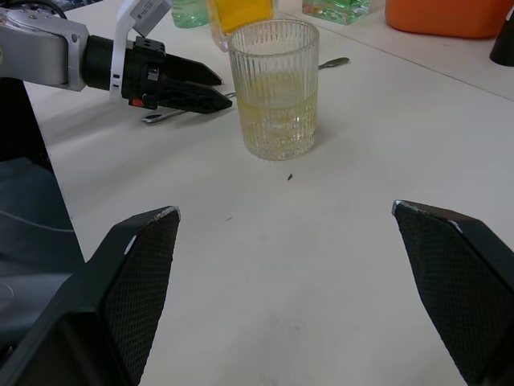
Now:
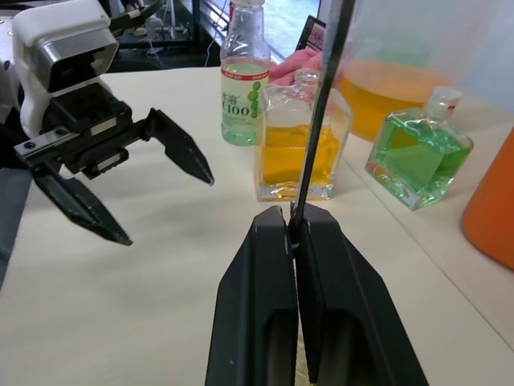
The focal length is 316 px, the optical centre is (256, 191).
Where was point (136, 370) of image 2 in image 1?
[173, 147]
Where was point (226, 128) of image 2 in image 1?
[178, 13]
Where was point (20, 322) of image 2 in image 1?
[75, 152]
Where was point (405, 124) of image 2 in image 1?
out of view
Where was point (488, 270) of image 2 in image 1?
[412, 39]
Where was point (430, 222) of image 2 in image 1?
[363, 28]
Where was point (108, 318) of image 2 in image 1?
[139, 133]
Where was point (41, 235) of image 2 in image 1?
[60, 113]
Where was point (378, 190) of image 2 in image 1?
[318, 23]
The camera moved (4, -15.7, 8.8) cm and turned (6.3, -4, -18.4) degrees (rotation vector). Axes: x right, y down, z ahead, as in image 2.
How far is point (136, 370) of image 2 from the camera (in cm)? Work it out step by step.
Match in image 1: (173, 147)
Lens distortion: small
Corrected for the turn = (173, 147) rotated by (-6.3, 4, 18.4) degrees = (209, 162)
Parallax in y = 162 - 370 = -208 px
Pixels from centre = 162 - 191 = -29 px
Depth = (focal length * move down - pixels from centre * move ahead) / parallax = (316 * (-15.7) - (-29) * 8.8) / (-208) = (-4961.2 - (-255.2)) / (-208) = -4706 / (-208) = 22.6 cm
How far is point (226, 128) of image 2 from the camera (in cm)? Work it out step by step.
Match in image 1: (178, 13)
Lens distortion: small
Corrected for the turn = (178, 13) rotated by (-6.3, 4, 18.4) degrees = (255, 46)
Parallax in y = 46 - 128 = -82 px
Pixels from centre = 46 - 191 = -145 px
Depth = (focal length * move down - pixels from centre * move ahead) / parallax = (316 * (-15.7) - (-145) * 8.8) / (-82) = (-4961.2 - (-1276)) / (-82) = -3685.2 / (-82) = 44.9 cm
